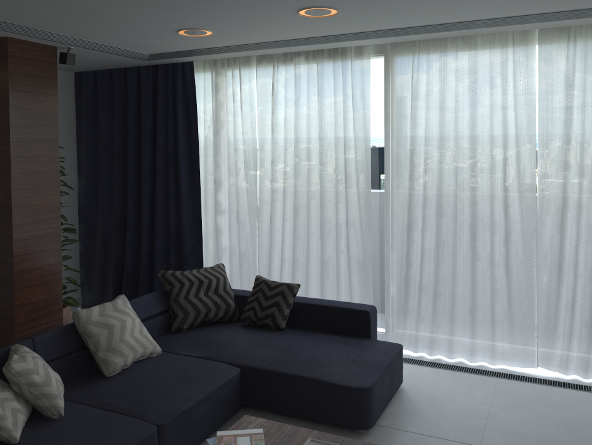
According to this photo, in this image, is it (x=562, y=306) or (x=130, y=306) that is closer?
(x=130, y=306)

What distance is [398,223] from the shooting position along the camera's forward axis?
183 inches

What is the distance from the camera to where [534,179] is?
13.6 feet

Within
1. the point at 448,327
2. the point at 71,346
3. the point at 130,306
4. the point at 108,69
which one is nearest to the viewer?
the point at 71,346

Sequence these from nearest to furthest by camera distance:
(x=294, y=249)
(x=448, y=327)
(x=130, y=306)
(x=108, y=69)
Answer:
(x=130, y=306) → (x=448, y=327) → (x=294, y=249) → (x=108, y=69)

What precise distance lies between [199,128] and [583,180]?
338 cm

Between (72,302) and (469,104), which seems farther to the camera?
(72,302)

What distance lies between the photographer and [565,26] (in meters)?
3.93

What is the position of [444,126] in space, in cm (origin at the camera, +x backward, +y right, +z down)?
(-434, 116, -75)

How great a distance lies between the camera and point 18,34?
3.96 meters

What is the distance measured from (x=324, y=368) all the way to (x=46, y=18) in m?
2.86

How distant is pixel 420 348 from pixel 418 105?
1981 millimetres

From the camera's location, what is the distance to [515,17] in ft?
11.7

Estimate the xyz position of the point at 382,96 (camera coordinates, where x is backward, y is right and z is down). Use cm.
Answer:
(-472, 74, -108)

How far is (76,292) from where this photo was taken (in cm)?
619

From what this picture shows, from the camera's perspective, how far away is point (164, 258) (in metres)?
5.71

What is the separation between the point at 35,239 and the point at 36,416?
1785mm

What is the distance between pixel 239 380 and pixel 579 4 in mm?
3125

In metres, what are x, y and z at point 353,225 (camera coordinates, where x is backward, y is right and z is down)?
(-4.87, 0.50, 0.02)

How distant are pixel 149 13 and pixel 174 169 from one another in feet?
7.56

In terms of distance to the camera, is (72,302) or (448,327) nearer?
(448,327)

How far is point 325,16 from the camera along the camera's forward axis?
11.5 feet

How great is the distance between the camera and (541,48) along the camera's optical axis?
402 centimetres
